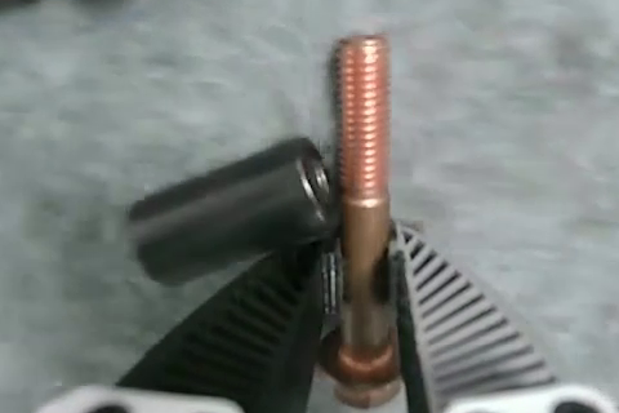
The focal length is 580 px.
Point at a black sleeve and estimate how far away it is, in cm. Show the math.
Location: (231, 211)
Opposite edges: (139, 243), (331, 179)
Apparent size = √((331 - 139)² + (243 - 179)²) = 202 px
True size ≈ 4.1 cm
Distance = focal length · true size / apparent size = 580 · 4.1 / 202 = 11.8 cm
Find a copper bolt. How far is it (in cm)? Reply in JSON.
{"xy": [361, 152], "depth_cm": 10.9}
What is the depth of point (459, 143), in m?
0.11
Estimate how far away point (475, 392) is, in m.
0.08
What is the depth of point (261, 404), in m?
0.08
